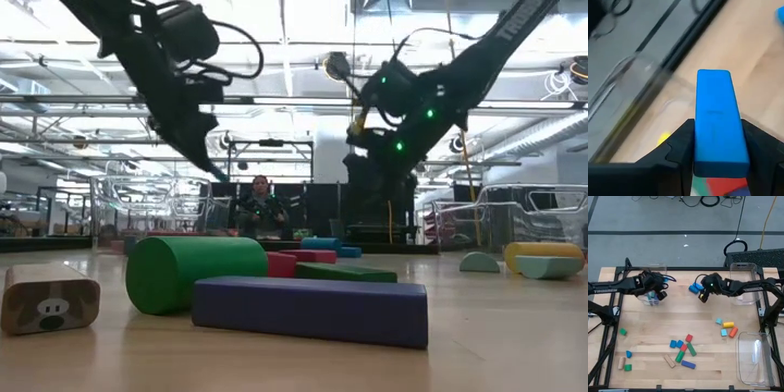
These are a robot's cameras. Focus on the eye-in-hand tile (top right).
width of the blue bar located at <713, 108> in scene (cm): 2.4
